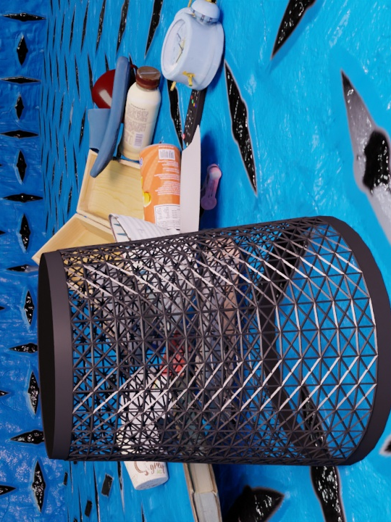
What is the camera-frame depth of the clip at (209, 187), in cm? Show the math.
Edges: (214, 163), (207, 210)
True span across the line of sight ~ 6.1 cm
Span in the image = sqrt((214 - 207)**2 + (210 - 163)**2) = 48 px
Focal length ~ 660 px
Distance = focal length * true span / span in the image = 660 * 6.1 / 48 = 83.9 cm
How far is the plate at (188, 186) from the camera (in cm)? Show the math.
Edges: (196, 127), (193, 232)
True span across the line of sight ~ 13.5 cm
Span in the image = sqrt((196 - 193)**2 + (232 - 127)**2) = 105 px
Distance = focal length * true span / span in the image = 660 * 13.5 / 105 = 84.9 cm
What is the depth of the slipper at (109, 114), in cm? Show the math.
Edges: (119, 57), (92, 177)
True span across the line of sight ~ 21.1 cm
Span in the image = sqrt((119 - 92)**2 + (177 - 57)**2) = 123 px
Distance = focal length * true span / span in the image = 660 * 21.1 / 123 = 113.2 cm
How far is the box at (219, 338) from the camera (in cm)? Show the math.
Edges: (220, 237), (217, 415)
True span across the line of sight ~ 22.0 cm
Span in the image = sqrt((220 - 217)**2 + (415 - 237)**2) = 178 px
Distance = focal length * true span / span in the image = 660 * 22.0 / 178 = 81.6 cm
